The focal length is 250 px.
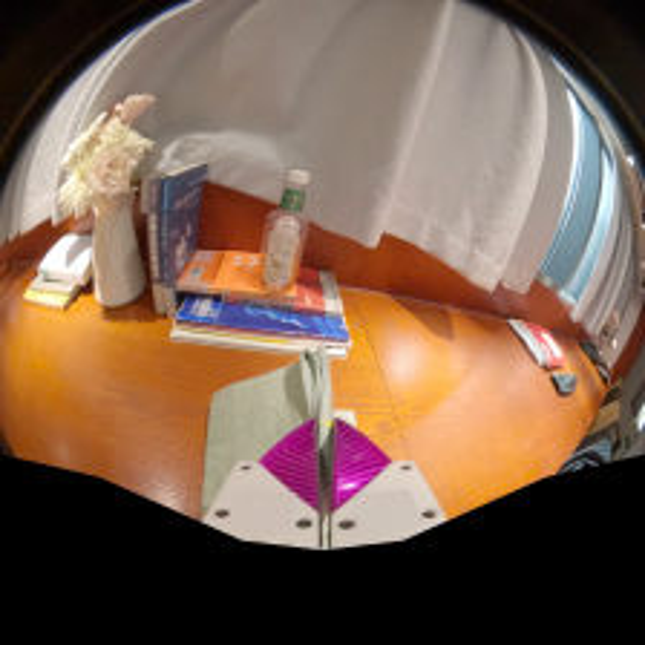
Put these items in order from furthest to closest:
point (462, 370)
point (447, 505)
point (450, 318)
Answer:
1. point (450, 318)
2. point (462, 370)
3. point (447, 505)

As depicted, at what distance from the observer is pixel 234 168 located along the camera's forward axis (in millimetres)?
386

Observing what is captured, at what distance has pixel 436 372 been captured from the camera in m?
0.45

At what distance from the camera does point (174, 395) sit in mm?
280

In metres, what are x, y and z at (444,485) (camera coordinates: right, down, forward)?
(0.172, 0.231, 0.267)

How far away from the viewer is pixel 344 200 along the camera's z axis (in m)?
0.37

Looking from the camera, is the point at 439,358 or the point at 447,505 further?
the point at 439,358

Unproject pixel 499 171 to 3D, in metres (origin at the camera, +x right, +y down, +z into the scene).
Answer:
(0.348, -0.297, 0.329)

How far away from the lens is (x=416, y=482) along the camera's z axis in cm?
8.0

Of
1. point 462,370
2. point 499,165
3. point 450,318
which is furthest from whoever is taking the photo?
point 450,318

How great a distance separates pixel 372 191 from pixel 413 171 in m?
0.18

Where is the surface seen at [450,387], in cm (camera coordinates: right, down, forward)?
(24.5, 12.6, 43.0)

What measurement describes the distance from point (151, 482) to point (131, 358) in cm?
19.5

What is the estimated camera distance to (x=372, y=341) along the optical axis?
0.48 meters

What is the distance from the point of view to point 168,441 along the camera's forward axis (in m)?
0.23

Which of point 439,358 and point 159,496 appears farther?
point 439,358

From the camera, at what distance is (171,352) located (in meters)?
0.33

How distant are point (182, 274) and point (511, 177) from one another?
2.138ft

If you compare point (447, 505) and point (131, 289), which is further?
point (131, 289)

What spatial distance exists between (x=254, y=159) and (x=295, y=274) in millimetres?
240

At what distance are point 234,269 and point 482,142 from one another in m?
0.57

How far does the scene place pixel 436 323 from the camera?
59.3 centimetres

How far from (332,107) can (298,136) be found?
91 mm
